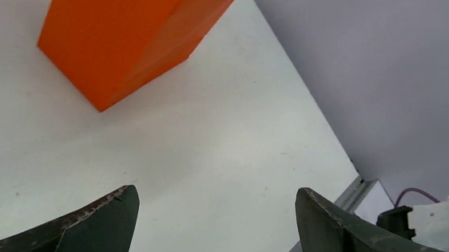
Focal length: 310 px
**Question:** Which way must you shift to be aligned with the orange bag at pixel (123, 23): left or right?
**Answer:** left

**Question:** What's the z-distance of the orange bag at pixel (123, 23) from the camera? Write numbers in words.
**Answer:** thirty centimetres

